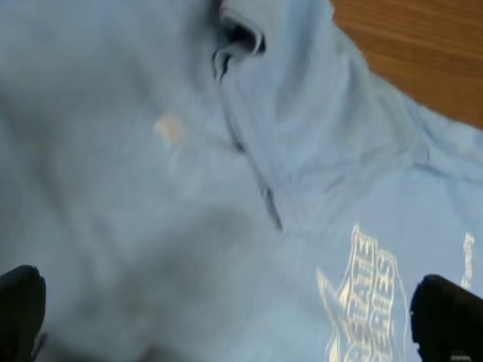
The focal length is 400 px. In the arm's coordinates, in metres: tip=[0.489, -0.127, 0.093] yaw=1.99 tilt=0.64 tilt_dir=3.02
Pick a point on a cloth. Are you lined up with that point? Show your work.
Cloth: pixel (149, 139)
Where the gripper would land, going straight down: (154, 235)
Error right in the image ~ -0.003 m
Error up in the image ~ 0.044 m
Image right, in the arm's axes = (cos(yaw), sin(yaw)) = (cos(1.99), sin(1.99)) = (-0.407, 0.913)
Image up, in the arm's axes = (-sin(yaw), cos(yaw)) = (-0.913, -0.407)
Move = error right * image right + error up * image up = -0.003 * (-0.407, 0.913) + 0.044 * (-0.913, -0.407) = (-0.039, -0.021) m
New position = tip + move = (0.489, -0.127) + (-0.039, -0.021) = (0.450, -0.148) m
Distance to move = sqrt((-0.039)**2 + (-0.021)**2) = 0.044 m
Lined up (within 0.02 m)? 0.044 >= 0.02, so no
